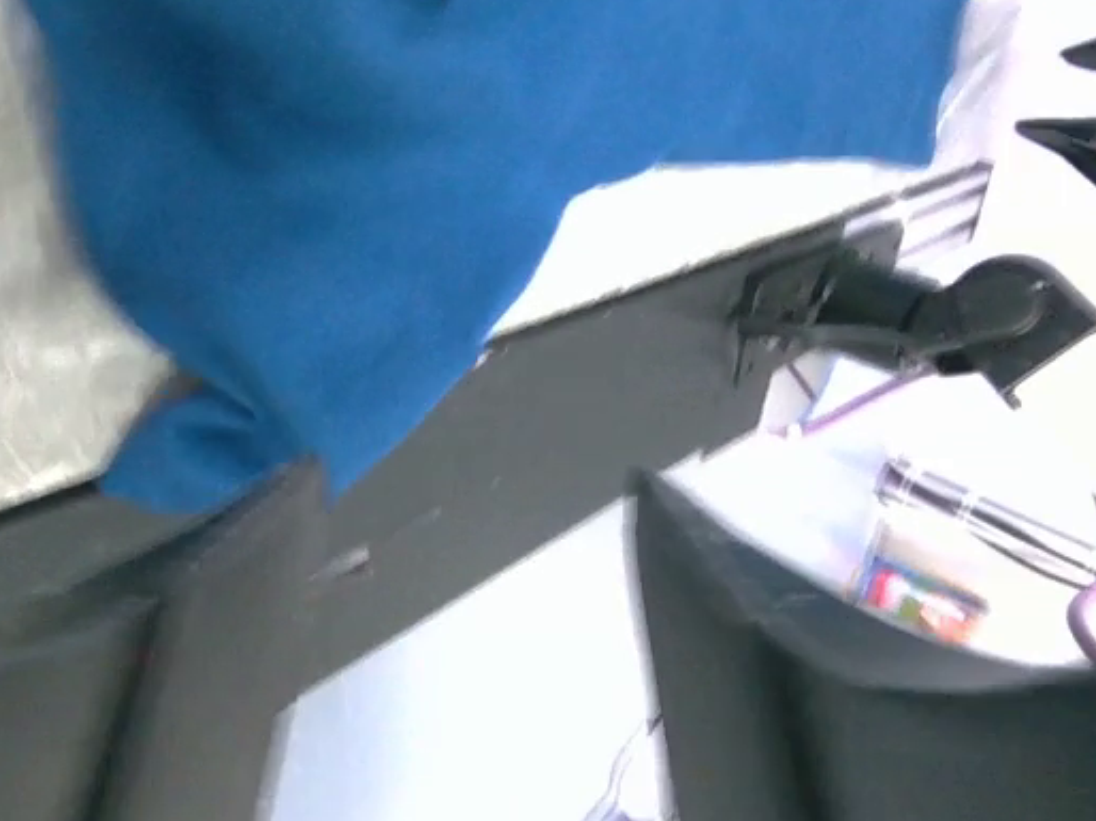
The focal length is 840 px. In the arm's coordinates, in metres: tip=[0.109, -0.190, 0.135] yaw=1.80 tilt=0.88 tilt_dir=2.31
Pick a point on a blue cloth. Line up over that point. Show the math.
Blue cloth: at (346, 84)
Where the gripper would land: (166, 300)
Error right in the image ≈ 0.057 m
Error up in the image ≈ 0.049 m
Image right, in the arm's axes = (cos(yaw), sin(yaw)) = (cos(1.80), sin(1.80)) = (-0.227, 0.974)
Image up, in the arm's axes = (-sin(yaw), cos(yaw)) = (-0.974, -0.227)
Move = error right × image right + error up × image up = 0.057 × (-0.227, 0.974) + 0.049 × (-0.974, -0.227) = (-0.061, 0.044) m
Goal = tip + move = (0.109, -0.190) + (-0.061, 0.044) = (0.048, -0.146) m
Length of the move = √((-0.061)² + 0.044²) = 0.075 m
Lined up before moving (within 0.02 m)? 0.075 ≥ 0.02, so no
